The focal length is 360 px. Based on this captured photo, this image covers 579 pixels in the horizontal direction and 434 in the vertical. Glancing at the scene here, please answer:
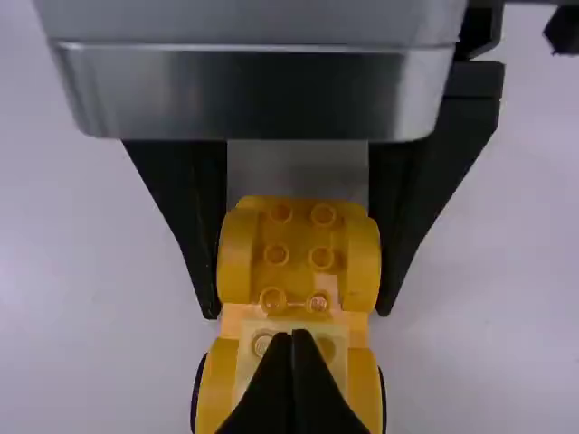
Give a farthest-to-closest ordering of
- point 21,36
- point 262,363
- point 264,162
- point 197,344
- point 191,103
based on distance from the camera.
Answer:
point 21,36 → point 264,162 → point 197,344 → point 262,363 → point 191,103

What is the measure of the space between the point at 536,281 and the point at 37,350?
7.90 inches

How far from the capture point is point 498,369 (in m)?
0.134

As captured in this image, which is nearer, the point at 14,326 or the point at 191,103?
the point at 191,103

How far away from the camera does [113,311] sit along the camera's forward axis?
0.141 meters

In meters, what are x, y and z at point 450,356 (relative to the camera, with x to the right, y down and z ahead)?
(0.061, 0.052, 0.135)

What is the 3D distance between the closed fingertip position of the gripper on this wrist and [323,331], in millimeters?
14

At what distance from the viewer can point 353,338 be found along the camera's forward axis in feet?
0.360

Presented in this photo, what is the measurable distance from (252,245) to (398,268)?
0.161 ft

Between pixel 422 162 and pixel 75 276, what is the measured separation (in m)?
0.139

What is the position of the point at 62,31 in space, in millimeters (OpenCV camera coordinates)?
(-32, -27, 50)

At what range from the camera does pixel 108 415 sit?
13.0 centimetres

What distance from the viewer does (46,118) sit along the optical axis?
168 mm

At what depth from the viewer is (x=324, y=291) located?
0.111 m

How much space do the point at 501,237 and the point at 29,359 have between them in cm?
19.7

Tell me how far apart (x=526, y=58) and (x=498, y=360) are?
0.486ft

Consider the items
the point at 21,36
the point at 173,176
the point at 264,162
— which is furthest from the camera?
the point at 21,36

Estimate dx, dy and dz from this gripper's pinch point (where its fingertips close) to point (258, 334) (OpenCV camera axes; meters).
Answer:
(-0.010, -0.001, 0.012)

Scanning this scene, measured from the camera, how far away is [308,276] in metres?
0.112

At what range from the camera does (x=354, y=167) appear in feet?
0.525

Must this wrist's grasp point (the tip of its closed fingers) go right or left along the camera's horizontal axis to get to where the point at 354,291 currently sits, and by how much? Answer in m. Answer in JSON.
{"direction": "right", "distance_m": 0.018}

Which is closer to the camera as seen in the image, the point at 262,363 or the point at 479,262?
the point at 262,363

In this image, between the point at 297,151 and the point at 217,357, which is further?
the point at 297,151

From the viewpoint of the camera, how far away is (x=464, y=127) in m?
0.090

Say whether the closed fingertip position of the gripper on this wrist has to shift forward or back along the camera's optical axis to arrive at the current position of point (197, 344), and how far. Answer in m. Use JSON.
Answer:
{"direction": "forward", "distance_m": 0.042}

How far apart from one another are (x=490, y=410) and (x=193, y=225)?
0.413 feet

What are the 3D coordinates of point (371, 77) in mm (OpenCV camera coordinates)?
(11, -20, 50)
